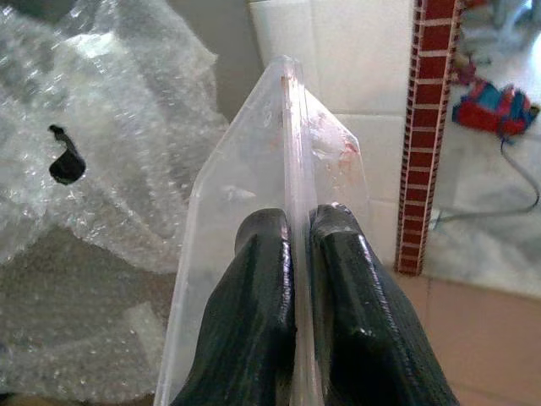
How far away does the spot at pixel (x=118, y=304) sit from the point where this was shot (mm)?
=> 303 mm
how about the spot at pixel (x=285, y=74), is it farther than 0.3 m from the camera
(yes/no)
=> No
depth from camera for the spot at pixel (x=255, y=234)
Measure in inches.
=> 3 in
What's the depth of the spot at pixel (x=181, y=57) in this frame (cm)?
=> 34 cm
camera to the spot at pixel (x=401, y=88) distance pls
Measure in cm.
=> 64 cm
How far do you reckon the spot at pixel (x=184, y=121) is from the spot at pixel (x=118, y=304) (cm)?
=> 18 cm
